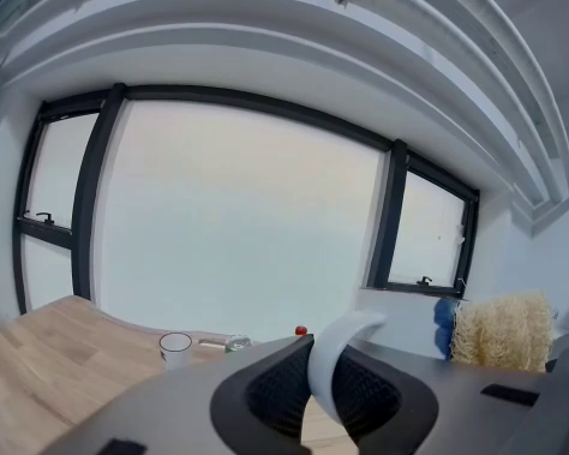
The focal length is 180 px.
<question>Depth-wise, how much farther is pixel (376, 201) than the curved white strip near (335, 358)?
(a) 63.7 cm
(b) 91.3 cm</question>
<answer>(b) 91.3 cm</answer>
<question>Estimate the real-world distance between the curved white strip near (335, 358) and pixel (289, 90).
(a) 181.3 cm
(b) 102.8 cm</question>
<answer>(b) 102.8 cm</answer>
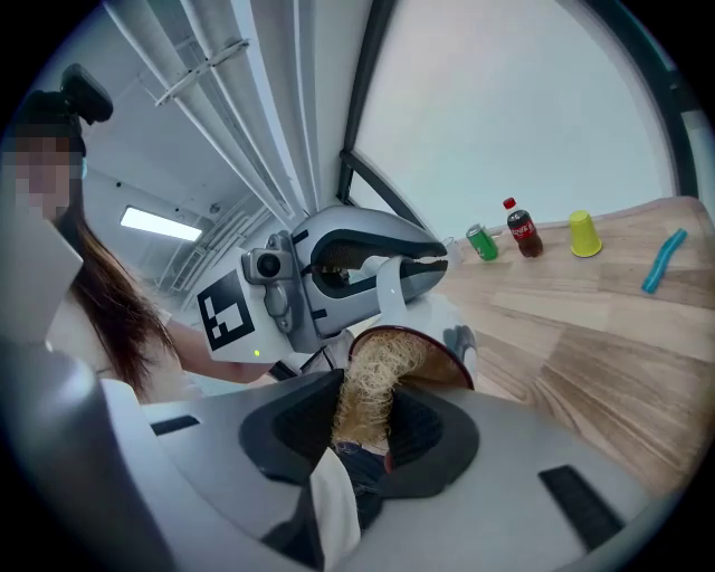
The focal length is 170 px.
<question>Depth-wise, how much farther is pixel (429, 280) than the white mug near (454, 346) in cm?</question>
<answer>2.3 cm.</answer>
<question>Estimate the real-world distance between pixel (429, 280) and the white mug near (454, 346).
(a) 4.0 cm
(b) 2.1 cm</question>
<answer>(a) 4.0 cm</answer>
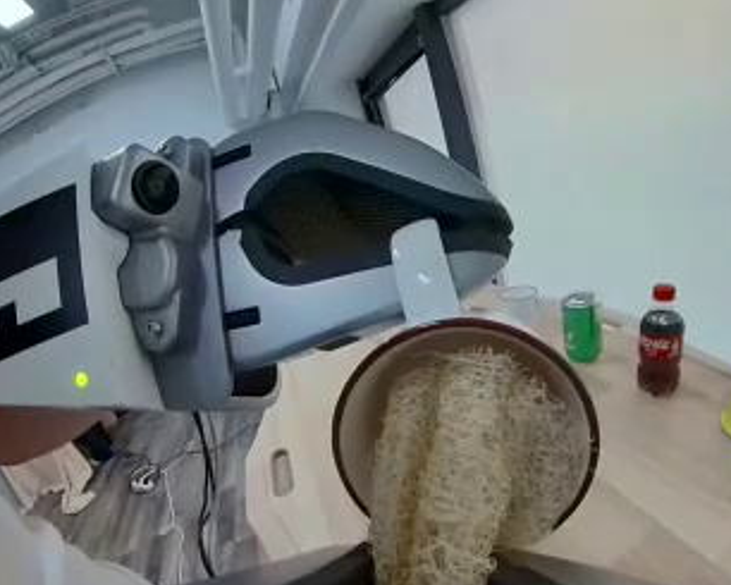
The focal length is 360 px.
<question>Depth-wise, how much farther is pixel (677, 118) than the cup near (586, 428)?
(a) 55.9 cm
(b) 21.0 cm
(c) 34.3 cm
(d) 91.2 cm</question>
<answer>(a) 55.9 cm</answer>
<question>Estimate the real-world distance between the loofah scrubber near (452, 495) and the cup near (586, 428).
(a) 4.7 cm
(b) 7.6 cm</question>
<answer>(a) 4.7 cm</answer>
